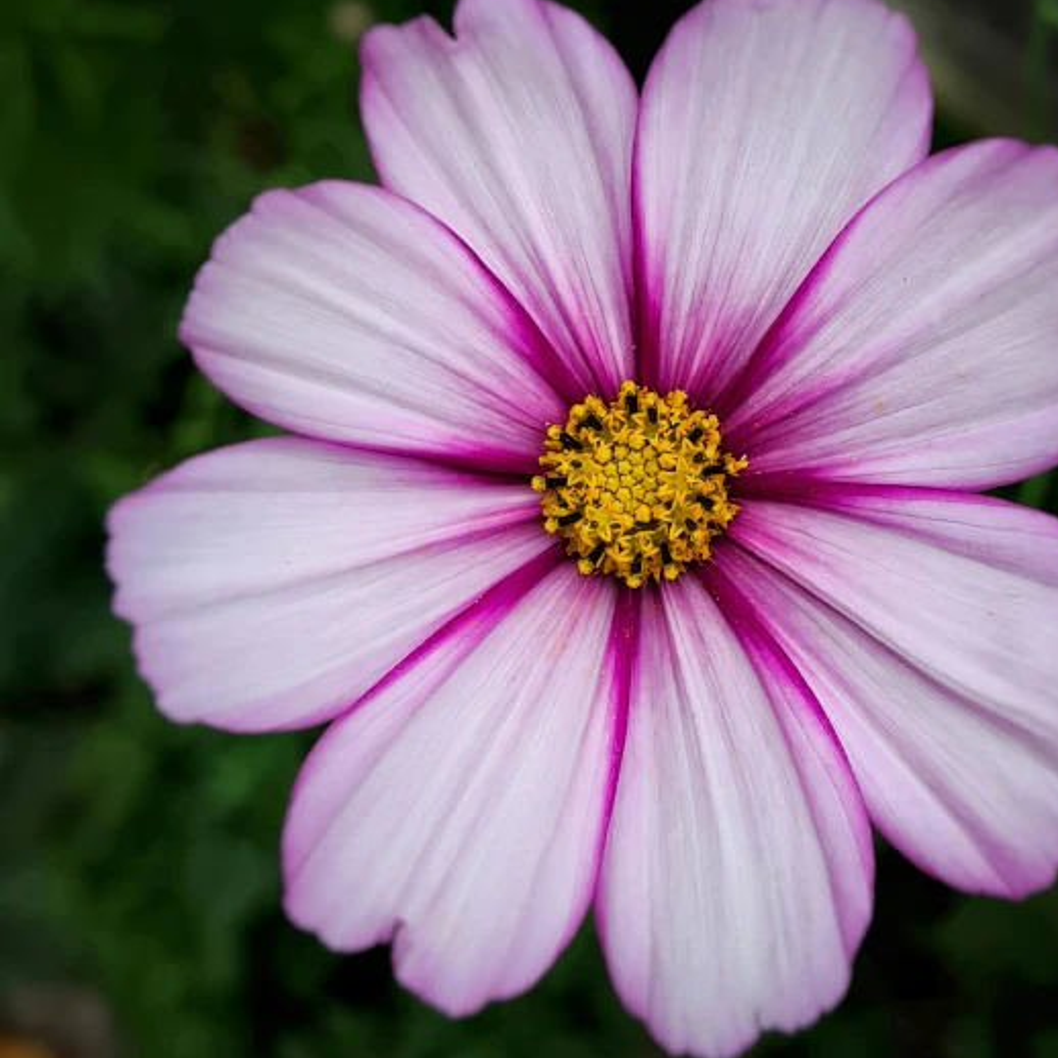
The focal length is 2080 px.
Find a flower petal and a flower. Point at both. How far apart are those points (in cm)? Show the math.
Flower petal: pixel (728, 838), depth: about 14.2 cm
Flower: pixel (672, 505), depth: about 14.8 cm
Difference in the image plane: about 2.3 cm
Depth difference = 14.8 - 14.2 = 0.6 cm
Distance = sqrt(difference in the image plane^2 + depth difference^2) = sqrt(2.3^2 + 0.6^2) = 2.4 cm
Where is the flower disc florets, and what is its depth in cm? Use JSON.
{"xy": [638, 485], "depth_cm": 14.7}
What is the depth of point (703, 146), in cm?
14.2
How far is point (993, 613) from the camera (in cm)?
14.1
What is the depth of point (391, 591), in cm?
14.3
